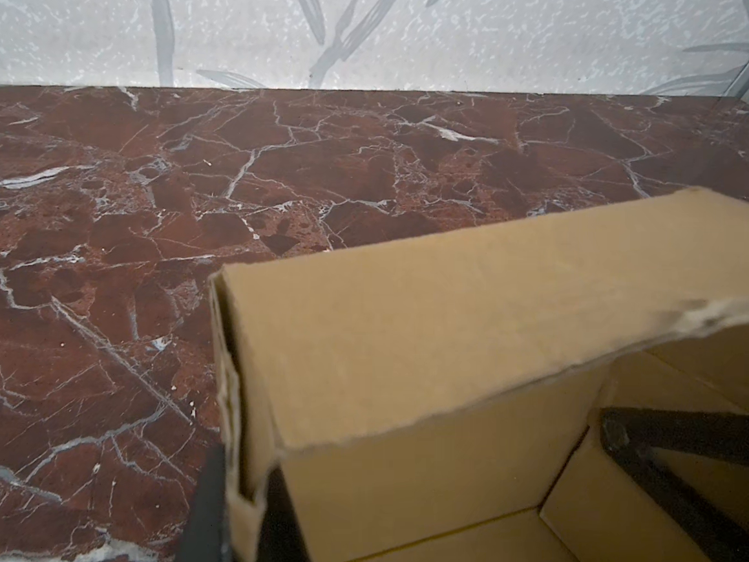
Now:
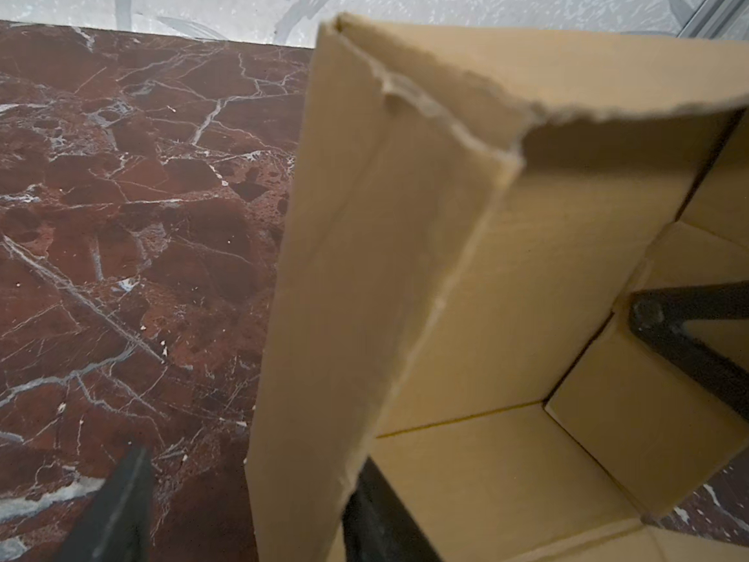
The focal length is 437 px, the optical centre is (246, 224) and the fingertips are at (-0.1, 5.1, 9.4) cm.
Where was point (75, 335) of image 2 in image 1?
[111, 395]
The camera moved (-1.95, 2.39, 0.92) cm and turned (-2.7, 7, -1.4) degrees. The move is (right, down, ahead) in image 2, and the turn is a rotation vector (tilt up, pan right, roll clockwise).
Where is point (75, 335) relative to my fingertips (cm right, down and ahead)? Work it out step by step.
Same point in image 1: (111, 395)
Lens distortion: small, but non-square pixels can throw off triangulation
Depth by eye ≈ 25.4 cm
Right of the camera ≈ -9.9 cm
Down from the camera ≈ 6.1 cm
Offset = (right, down, depth) − fingertips = (-9.9, 6.1, 25.4) − (-0.1, 5.1, 9.4) = (-9.8, 1.0, 16.0) cm
Between the fingers? no
